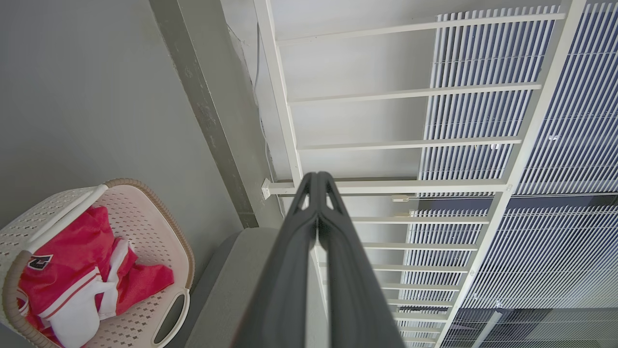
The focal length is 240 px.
How distant is pixel (513,239) from the basket at (140,212)? 60.2 inches
How far away does the basket at (140,212) sit from the point where this was shot? 16.7 inches
what depth is pixel (428,206) at 41.4 inches
How far is pixel (534,316) from where the picture was taken? 56.7 inches
